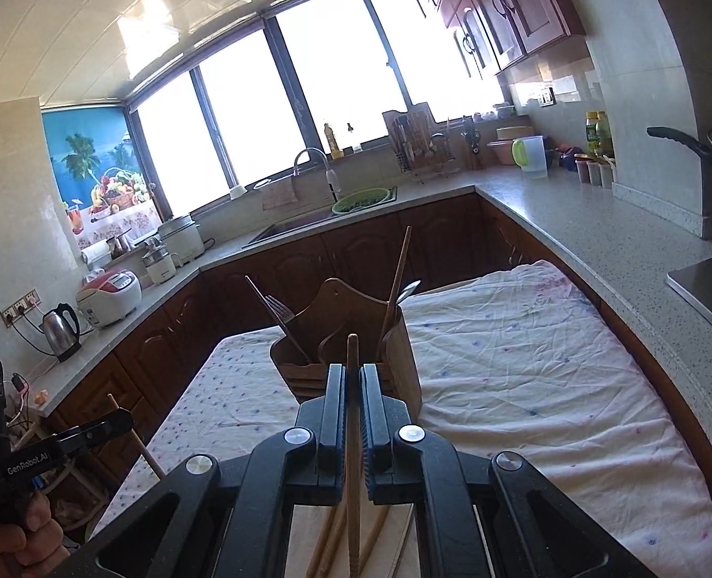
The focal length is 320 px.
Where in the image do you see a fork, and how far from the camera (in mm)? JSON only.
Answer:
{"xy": [280, 311], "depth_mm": 395}

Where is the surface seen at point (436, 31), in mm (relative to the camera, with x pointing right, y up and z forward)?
(520, 1619, 1477)

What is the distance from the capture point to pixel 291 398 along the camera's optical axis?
479mm

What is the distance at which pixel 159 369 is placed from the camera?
1.166 m

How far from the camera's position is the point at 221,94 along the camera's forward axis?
1.829 m

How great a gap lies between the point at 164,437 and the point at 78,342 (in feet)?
3.550

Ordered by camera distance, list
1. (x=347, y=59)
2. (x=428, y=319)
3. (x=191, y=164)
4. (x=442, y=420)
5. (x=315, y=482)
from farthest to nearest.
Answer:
(x=191, y=164), (x=347, y=59), (x=428, y=319), (x=442, y=420), (x=315, y=482)

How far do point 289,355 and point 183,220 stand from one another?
1.834 meters

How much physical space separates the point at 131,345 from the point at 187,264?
0.845 metres

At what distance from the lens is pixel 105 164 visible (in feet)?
5.335

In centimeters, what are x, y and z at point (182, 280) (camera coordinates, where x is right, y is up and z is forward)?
(-88.2, 4.6, 145.1)

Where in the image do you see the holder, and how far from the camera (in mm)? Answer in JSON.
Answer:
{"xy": [401, 367], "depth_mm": 326}

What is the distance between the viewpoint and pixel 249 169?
2060 mm

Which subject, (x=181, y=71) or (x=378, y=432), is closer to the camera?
(x=378, y=432)

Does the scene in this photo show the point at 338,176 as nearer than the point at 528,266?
No

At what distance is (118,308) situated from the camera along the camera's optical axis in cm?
111.0

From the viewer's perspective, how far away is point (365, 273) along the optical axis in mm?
1470

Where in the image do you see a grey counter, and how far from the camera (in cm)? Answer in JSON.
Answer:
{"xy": [575, 225], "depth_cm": 57.3}

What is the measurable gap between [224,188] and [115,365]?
1571 millimetres

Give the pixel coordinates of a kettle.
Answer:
(61, 331)

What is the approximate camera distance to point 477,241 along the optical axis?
1.326m
